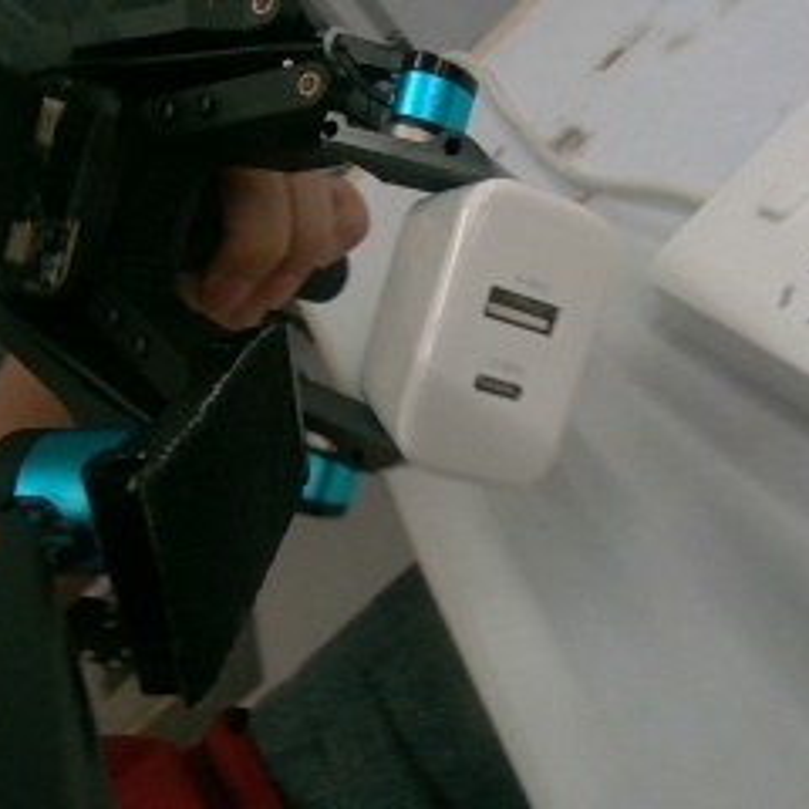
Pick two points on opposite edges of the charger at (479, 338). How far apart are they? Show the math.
Real span ≈ 5.2 cm
Opposite edges: (436, 465), (529, 191)
Span in pixels = √((529 − 436)² + (465 − 191)²) = 289 px
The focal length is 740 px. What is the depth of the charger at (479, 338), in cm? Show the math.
Depth = focal length × real span / span in pixels = 740 × 5.2 / 289 = 13.3 cm
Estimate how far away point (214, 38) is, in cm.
15.3
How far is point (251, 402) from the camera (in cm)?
9.4
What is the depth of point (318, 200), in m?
0.235
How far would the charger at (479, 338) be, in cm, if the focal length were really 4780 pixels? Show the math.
Depth = focal length × real span / span in pixels = 4780 × 5.2 / 289 = 86.0 cm
